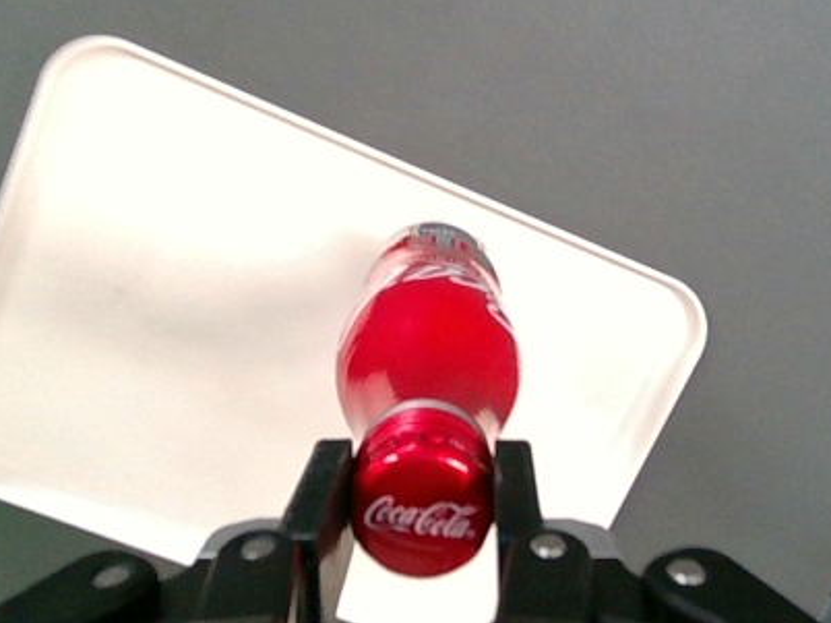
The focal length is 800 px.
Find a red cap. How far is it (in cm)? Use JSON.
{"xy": [422, 479], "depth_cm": 13.6}
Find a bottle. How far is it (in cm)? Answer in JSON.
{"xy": [426, 354], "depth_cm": 18.5}
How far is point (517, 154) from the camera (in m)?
0.427
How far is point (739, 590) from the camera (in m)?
0.096
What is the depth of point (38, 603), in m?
0.098
